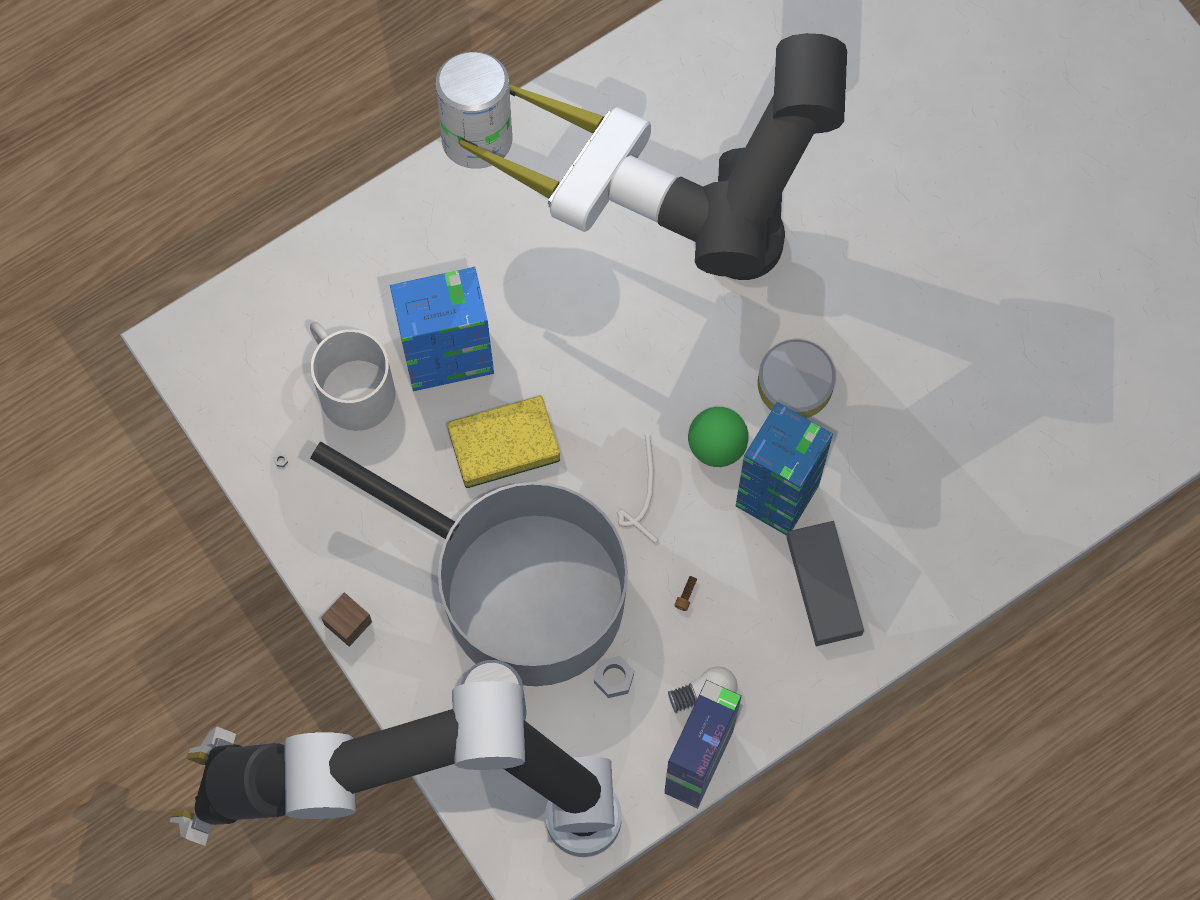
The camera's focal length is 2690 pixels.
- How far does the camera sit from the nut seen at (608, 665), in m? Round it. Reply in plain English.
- Approximately 2.9 m.
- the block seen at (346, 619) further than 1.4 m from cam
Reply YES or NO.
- YES
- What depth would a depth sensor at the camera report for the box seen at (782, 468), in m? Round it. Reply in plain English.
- 2.8 m or so.
